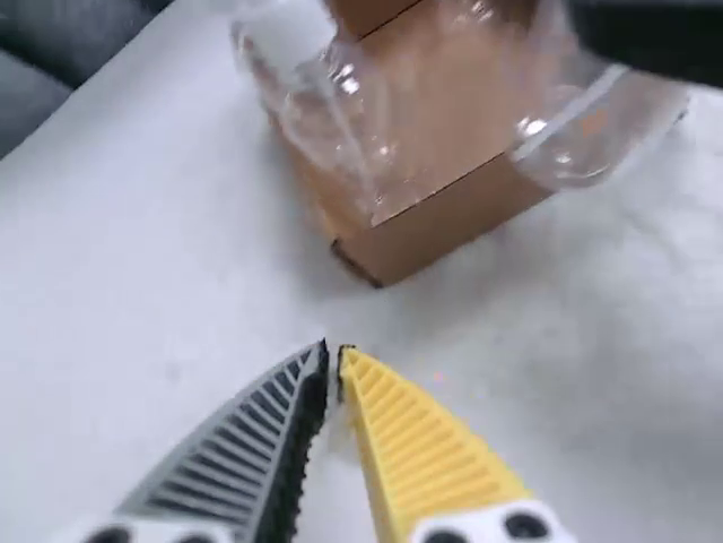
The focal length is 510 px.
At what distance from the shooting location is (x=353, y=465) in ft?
0.695

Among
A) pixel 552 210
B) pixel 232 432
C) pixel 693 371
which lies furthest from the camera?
pixel 552 210

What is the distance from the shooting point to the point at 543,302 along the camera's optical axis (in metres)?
0.208

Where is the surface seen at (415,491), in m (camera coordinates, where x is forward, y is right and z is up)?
(0.089, 0.009, -0.038)

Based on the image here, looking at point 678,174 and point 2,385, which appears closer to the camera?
point 678,174

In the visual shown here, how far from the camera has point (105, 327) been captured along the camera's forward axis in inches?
11.79

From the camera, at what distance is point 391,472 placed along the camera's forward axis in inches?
3.72

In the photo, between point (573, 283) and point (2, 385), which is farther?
point (2, 385)

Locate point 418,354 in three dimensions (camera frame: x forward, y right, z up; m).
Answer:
(0.220, 0.024, -0.035)

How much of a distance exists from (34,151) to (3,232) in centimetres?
7.2

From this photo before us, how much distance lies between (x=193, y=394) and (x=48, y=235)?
0.188m

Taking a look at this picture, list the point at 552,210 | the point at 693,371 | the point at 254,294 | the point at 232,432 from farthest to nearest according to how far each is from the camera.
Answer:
the point at 254,294, the point at 552,210, the point at 693,371, the point at 232,432

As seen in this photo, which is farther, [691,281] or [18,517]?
[18,517]

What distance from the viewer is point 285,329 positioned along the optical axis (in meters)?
0.251

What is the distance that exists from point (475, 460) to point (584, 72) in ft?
0.253

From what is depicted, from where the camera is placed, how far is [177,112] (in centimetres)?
35.2

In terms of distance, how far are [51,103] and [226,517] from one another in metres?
0.427

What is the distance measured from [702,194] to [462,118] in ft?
0.355

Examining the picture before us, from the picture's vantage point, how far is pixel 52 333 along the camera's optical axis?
316 mm

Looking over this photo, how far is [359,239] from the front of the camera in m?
0.192

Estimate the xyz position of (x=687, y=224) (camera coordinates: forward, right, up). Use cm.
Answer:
(19.8, 12.6, 1.9)

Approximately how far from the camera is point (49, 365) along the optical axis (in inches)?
12.05

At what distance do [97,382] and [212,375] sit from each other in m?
0.078
